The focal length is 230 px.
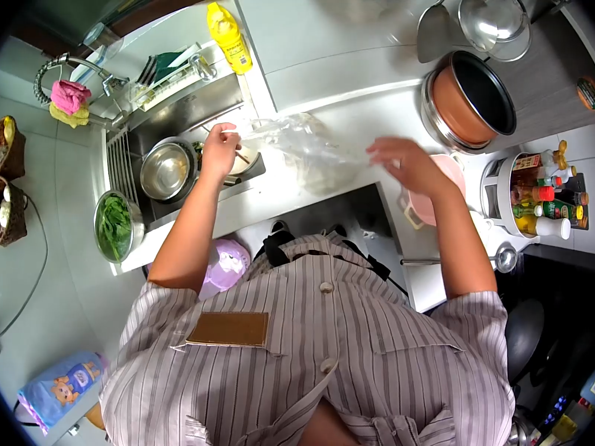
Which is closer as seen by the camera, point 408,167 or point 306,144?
point 408,167

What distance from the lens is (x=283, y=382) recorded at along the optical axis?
147mm

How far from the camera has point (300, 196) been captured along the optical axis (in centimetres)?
56.9

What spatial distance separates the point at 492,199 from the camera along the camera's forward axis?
476mm

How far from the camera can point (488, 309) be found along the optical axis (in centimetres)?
23.1

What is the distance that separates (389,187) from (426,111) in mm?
227

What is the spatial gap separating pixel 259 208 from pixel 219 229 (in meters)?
0.131

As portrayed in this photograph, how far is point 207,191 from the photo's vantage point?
349mm

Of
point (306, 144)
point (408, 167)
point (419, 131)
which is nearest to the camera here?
point (408, 167)

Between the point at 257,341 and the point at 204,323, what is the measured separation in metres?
0.062

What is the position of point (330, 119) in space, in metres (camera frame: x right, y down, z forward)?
(0.083, -0.264, 0.535)

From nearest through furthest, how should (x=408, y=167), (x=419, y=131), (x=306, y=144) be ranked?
(x=408, y=167)
(x=306, y=144)
(x=419, y=131)

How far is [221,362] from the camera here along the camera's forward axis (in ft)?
0.521

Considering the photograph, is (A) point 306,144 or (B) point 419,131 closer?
(A) point 306,144

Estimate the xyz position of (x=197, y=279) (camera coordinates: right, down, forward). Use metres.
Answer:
(-0.162, 0.091, 0.339)

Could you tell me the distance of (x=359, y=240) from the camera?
4.228ft

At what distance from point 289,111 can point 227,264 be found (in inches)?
37.72

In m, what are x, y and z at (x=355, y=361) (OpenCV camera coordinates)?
(0.048, 0.118, 0.164)

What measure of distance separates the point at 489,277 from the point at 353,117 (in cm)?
47.9

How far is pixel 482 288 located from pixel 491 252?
0.446 meters

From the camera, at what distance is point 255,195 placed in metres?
0.583

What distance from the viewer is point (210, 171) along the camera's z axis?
0.352 meters
